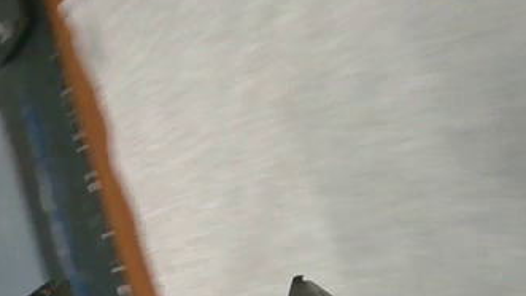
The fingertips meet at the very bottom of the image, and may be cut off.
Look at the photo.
Query: Must the jaws be moved left so they line up with the grey cloth near (x=379, y=50)? Yes or no?
Result: No.
Query: Please estimate how far the grey cloth near (x=379, y=50) lies ahead of the gripper tips along its pointing axis.
Result: 9.1 cm.
